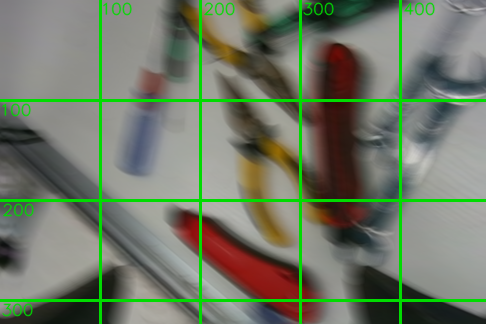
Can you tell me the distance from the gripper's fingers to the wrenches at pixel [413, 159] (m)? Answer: 0.193
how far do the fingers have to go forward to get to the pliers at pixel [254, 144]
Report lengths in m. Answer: 0.179
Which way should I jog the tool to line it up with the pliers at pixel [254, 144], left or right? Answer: right
